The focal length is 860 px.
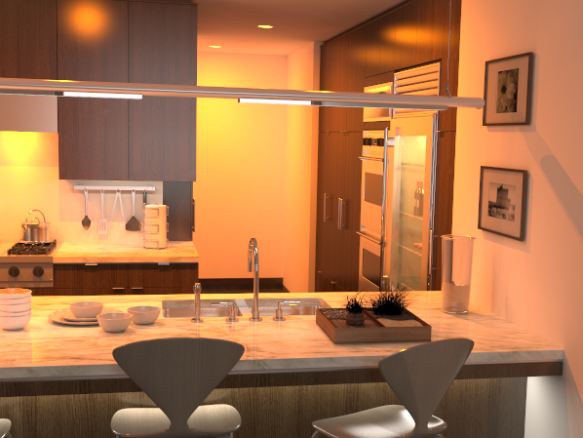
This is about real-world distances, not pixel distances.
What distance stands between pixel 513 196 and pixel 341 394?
1.13m

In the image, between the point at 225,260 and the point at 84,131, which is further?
the point at 225,260

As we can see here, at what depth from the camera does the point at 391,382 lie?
2777 mm

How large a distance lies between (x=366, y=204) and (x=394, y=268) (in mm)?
843

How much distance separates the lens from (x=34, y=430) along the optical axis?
325 cm

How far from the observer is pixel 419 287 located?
16.9 ft

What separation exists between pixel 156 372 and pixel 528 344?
1.45 meters

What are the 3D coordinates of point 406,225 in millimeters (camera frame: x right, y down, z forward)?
(724, 43, 5429)

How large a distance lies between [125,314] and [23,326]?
15.2 inches

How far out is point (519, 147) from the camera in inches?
144

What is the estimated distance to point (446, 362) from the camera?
2.84 m

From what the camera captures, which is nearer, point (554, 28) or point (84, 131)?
point (554, 28)

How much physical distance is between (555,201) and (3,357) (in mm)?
2109

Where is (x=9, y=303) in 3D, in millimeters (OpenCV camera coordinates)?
(-1083, 328, 3405)

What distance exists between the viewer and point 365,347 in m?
3.23

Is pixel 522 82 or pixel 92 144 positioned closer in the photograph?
pixel 522 82

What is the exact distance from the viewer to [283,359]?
10.0 feet

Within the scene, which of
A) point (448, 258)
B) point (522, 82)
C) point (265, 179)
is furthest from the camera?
point (265, 179)

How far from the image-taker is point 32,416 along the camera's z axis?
324cm

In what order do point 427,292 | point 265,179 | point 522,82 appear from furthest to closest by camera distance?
point 265,179 → point 427,292 → point 522,82

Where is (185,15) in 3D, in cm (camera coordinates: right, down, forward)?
(-69, -134, 581)

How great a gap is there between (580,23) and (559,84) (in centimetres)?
26

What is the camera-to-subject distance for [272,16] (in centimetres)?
658
